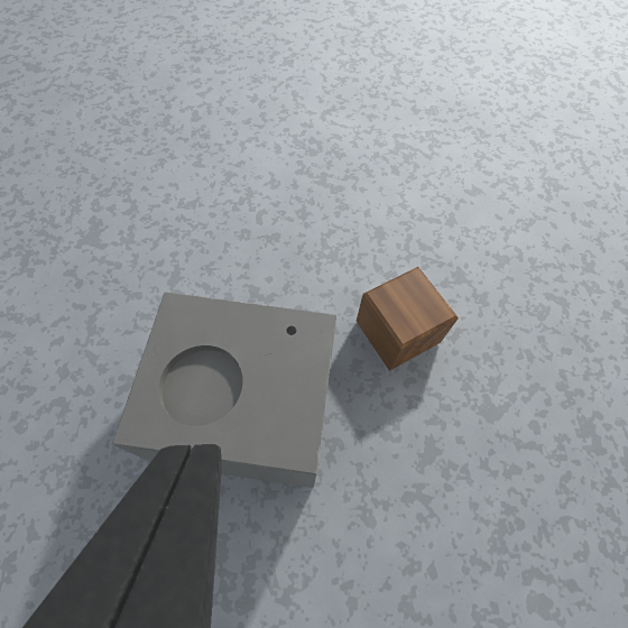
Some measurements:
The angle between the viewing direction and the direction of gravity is 27 degrees.
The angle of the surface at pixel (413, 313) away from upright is 90 degrees.
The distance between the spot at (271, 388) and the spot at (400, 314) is 7.3 cm.
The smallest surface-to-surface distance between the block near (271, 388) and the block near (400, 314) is 2.3 cm.
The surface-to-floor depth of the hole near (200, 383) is 0.5 cm.
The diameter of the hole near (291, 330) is 0.4 cm.
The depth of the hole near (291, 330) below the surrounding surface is 0.3 cm.
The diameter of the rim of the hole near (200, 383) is 3.2 cm.
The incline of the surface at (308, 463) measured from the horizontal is 0 degrees.
